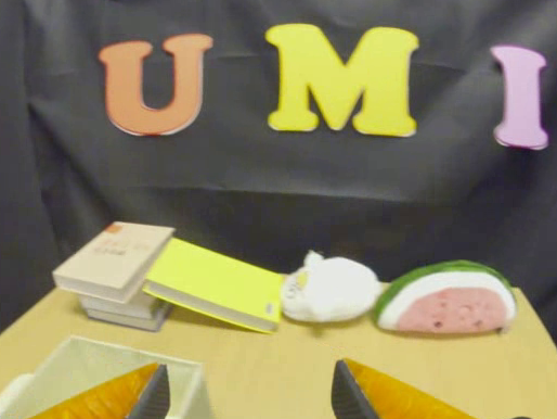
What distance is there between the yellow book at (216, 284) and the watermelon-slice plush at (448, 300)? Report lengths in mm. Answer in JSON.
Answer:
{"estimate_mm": 431}
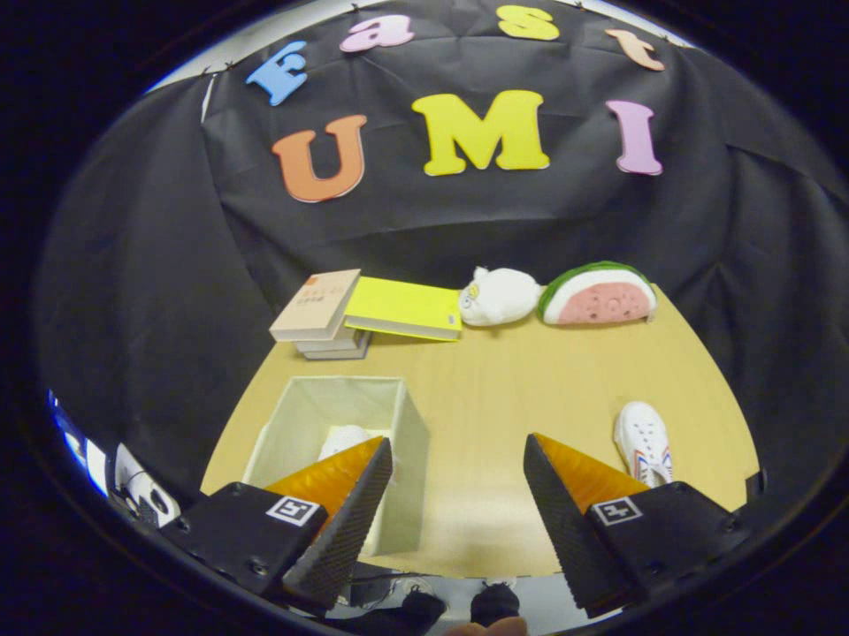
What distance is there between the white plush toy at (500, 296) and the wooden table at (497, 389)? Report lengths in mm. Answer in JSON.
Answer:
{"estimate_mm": 228}
